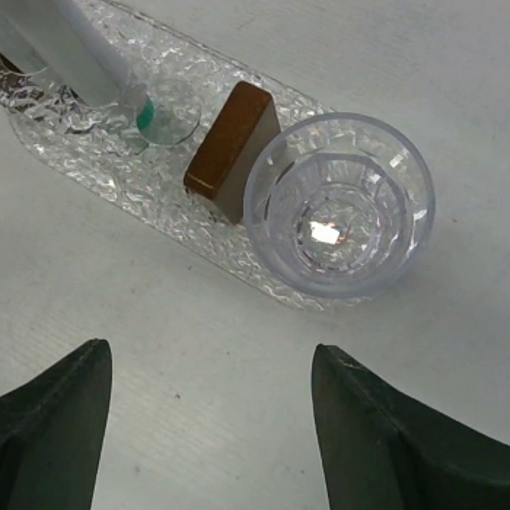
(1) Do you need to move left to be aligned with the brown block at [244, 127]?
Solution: No
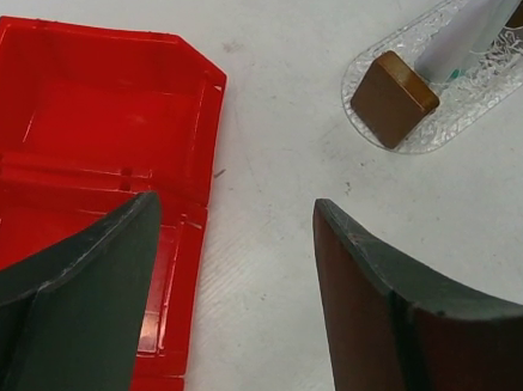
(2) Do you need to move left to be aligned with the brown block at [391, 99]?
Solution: No
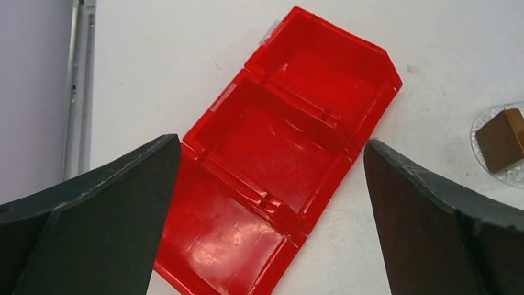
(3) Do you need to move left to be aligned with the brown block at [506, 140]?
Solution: No
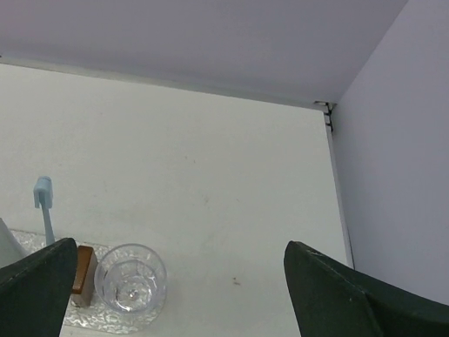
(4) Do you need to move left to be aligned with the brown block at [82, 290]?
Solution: Yes
